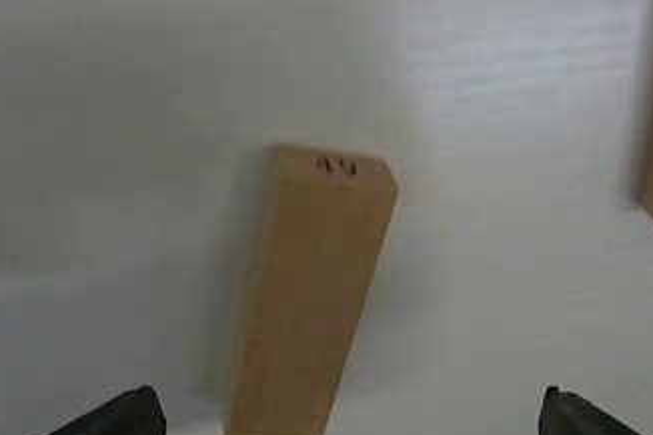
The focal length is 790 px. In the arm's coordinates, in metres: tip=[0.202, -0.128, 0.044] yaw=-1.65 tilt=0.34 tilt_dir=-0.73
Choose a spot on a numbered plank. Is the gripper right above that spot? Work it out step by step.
Numbered plank: at (331, 201)
Spot straight below the gripper: (321, 311)
Error right in the image ≈ 0.003 m
Error up in the image ≈ 0.027 m
Image right, in the arm's axes = (cos(yaw), sin(yaw)) = (cos(-1.65), sin(-1.65)) = (-0.079, -0.997)
Image up, in the arm's axes = (-sin(yaw), cos(yaw)) = (0.997, -0.079)
Move = error right · image right + error up · image up = 0.003 · (-0.079, -0.997) + 0.027 · (0.997, -0.079) = (0.027, -0.005) m
New position = tip + move = (0.202, -0.128) + (0.027, -0.005) = (0.229, -0.133) m
Distance to move = √(0.027² + (-0.005)²) = 0.027 m
Lined up (within 0.02 m)? 0.027 ≥ 0.02, so no
